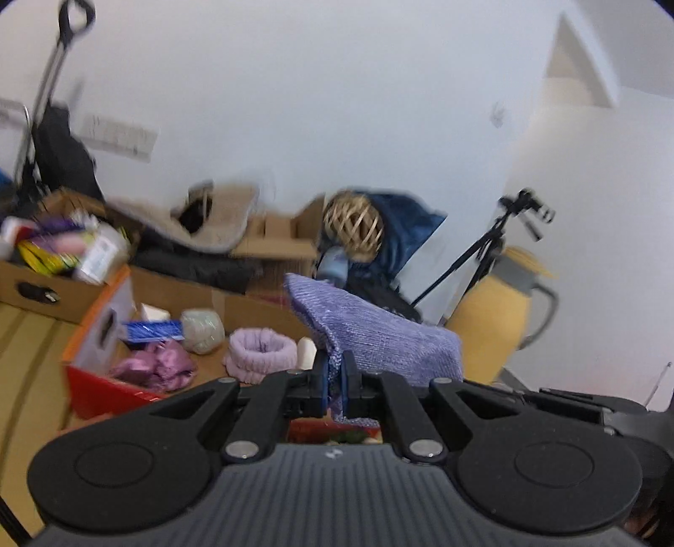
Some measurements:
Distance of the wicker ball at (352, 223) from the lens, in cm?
The depth is 91.2 cm.

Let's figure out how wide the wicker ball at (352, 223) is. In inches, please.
8.3 in

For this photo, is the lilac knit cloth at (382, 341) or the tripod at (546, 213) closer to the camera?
The lilac knit cloth sits closer.

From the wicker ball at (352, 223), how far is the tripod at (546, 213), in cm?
It comes to 79.6 cm.

